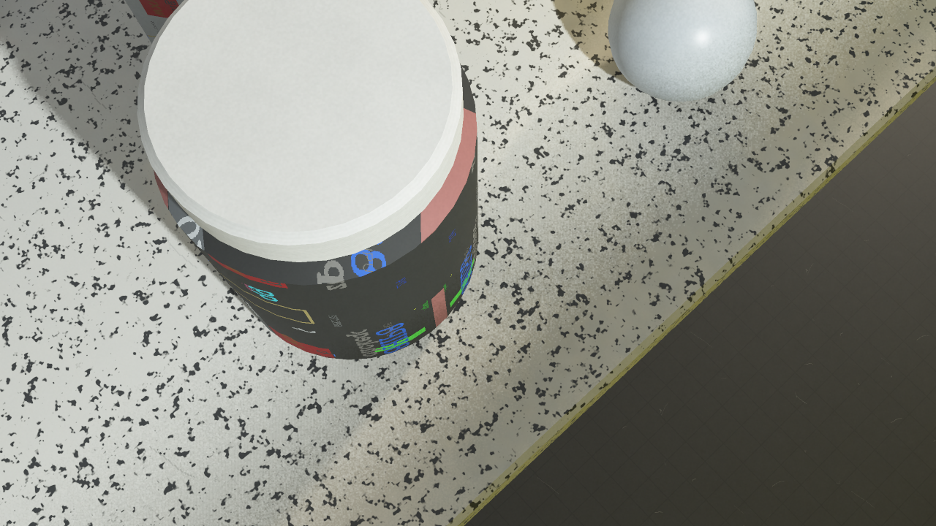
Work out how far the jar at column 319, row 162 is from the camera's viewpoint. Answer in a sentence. It's roughly 19.9 cm from the lens.
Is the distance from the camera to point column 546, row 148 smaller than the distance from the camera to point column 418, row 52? no
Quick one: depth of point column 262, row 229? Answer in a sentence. Its depth is about 19.5 cm.
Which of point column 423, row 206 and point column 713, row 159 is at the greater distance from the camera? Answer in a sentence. Point column 713, row 159 is the more distant one.
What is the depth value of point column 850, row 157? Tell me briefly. Maybe 31.7 cm.
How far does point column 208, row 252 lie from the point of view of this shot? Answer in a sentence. Point column 208, row 252 sits about 21.4 cm away.
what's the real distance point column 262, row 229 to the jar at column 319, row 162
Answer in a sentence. I'd say 1.7 cm.
